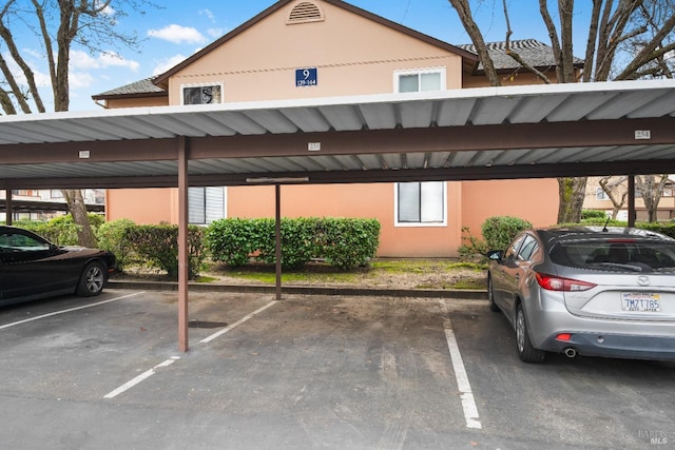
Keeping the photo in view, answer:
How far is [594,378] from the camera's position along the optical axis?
168 inches

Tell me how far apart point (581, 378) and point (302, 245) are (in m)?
7.04

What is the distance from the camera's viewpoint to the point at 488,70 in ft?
32.2

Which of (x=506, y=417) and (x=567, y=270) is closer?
(x=506, y=417)

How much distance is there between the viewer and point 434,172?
7477 millimetres

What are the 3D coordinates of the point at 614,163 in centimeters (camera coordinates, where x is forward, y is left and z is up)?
(691, -452, 100)

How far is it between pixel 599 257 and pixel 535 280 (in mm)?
643

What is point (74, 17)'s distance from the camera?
11.5 metres

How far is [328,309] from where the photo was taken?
24.4ft

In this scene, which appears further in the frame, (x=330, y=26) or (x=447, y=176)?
(x=330, y=26)

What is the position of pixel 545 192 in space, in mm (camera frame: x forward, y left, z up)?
(12859, -6336, 995)

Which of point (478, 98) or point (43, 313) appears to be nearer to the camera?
point (478, 98)

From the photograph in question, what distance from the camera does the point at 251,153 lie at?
5008mm

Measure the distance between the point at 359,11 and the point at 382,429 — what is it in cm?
1154

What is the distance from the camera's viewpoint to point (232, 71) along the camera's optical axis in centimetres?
1280

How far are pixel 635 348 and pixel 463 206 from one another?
974cm

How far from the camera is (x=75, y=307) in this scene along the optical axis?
7566 mm

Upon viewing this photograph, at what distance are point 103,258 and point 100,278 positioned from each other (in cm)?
41

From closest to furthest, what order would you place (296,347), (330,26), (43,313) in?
(296,347)
(43,313)
(330,26)

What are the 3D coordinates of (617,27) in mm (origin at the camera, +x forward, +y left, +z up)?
(10062, -6665, 4695)

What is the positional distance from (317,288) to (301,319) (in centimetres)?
209

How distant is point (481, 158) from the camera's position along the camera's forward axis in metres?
6.62

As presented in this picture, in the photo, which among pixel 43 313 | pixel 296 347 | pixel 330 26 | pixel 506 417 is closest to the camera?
pixel 506 417
